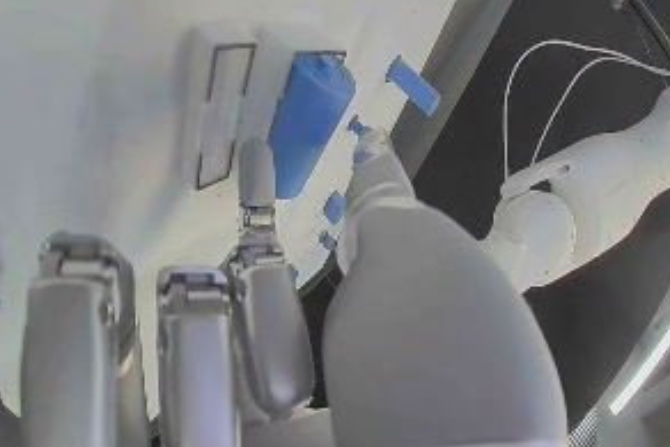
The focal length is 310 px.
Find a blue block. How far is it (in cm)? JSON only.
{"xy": [308, 122], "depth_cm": 13.5}
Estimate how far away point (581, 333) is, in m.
0.815
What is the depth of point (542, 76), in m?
0.547
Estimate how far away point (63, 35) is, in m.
0.061
